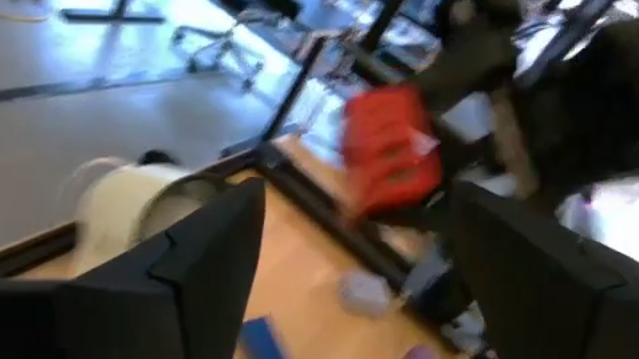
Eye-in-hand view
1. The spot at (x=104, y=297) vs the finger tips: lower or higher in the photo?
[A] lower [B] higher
A
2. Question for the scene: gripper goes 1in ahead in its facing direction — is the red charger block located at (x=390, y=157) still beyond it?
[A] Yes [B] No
A
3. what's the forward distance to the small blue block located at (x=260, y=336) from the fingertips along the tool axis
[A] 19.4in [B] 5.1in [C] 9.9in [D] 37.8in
C
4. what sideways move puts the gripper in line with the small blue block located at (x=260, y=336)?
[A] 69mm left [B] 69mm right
A
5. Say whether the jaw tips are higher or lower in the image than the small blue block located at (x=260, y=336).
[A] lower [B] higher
B
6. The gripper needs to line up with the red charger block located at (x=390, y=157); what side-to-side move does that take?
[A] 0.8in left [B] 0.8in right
B
